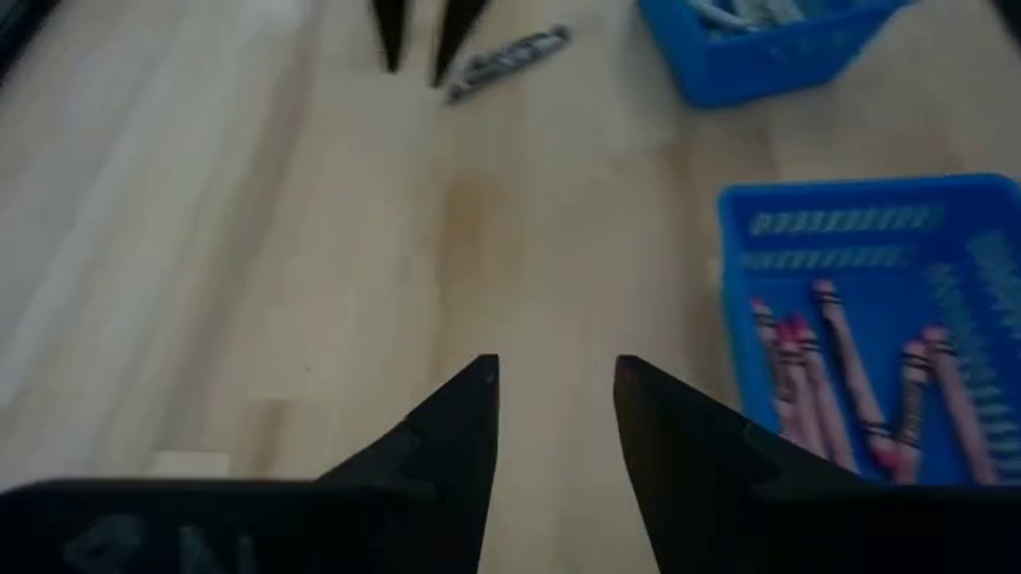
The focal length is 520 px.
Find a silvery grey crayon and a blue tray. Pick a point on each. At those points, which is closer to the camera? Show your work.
Silvery grey crayon: pixel (490, 66), depth ~ 34.5 cm
Blue tray: pixel (913, 239), depth ~ 22.8 cm
Comparison: 22.8 < 34.5
Answer: blue tray
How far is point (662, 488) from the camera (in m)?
0.081
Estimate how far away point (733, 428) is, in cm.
7.2
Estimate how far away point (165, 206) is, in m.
0.329
